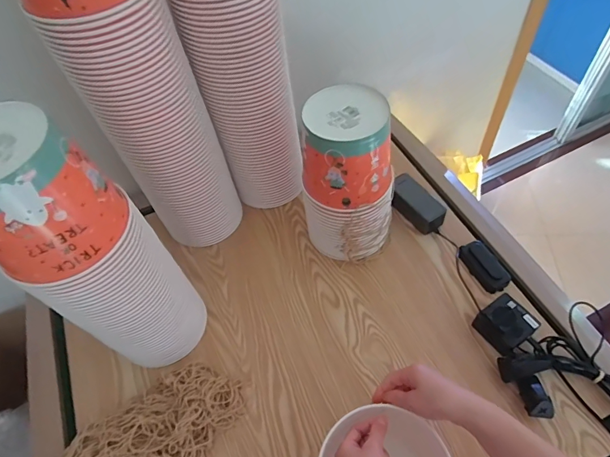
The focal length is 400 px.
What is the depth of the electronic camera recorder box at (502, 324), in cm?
66.1
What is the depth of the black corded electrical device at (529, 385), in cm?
61.1
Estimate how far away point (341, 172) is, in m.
0.625
